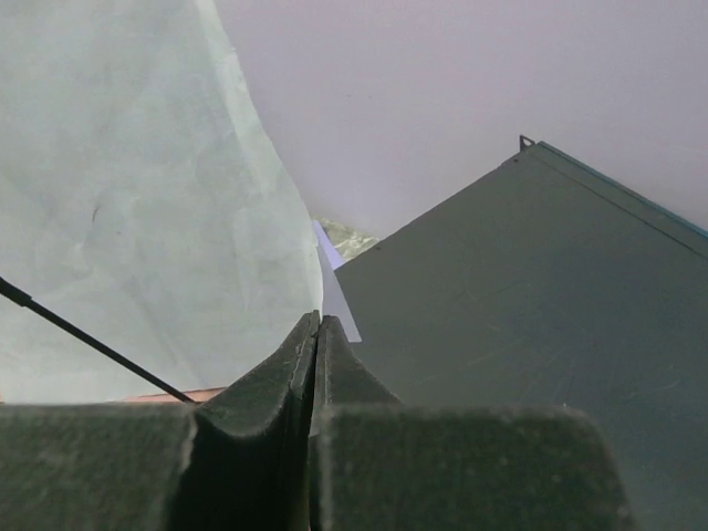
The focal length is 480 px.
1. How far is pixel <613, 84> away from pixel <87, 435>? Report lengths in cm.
roughly 51 cm
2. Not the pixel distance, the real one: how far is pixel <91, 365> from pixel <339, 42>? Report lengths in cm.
roughly 52 cm
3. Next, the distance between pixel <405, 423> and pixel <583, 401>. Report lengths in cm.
roughly 31 cm
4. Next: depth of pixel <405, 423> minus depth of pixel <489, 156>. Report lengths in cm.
roughly -56 cm
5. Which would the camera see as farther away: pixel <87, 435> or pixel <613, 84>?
pixel <613, 84>
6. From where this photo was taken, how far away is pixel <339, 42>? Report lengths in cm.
roughly 60 cm
